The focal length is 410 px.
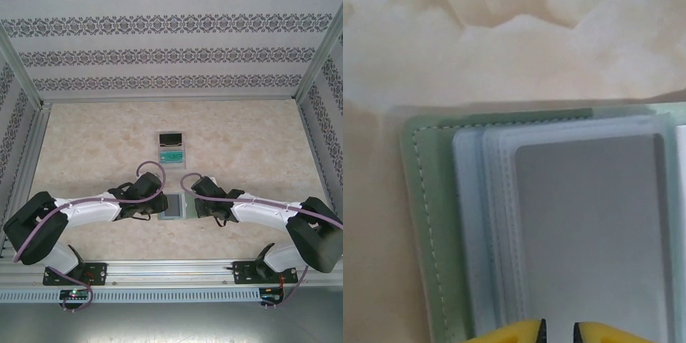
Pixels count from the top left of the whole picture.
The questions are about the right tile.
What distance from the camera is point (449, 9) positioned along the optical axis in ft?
0.37

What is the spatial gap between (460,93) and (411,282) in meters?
0.05

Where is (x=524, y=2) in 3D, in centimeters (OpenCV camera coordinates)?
(0.3, -4.9, 12.0)

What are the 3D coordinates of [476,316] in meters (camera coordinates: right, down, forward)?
(-0.010, 0.039, 0.108)

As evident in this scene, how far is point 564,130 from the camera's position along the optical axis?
115 millimetres

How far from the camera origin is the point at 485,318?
10.9 centimetres

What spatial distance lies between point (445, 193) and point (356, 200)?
0.85 inches

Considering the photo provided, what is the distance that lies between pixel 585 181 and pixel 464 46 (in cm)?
5.0

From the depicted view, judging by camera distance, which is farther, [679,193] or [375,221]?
[679,193]

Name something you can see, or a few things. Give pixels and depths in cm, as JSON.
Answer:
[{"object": "grey card", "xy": [591, 240], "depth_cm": 11.8}]

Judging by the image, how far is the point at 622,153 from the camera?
0.12 meters

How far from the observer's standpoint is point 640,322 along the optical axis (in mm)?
126

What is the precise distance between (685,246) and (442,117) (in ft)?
0.30

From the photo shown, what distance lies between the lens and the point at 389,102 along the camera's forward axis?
0.352ft

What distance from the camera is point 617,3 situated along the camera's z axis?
133 millimetres

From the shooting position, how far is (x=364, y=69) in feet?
0.34

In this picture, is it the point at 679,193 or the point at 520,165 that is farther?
the point at 679,193
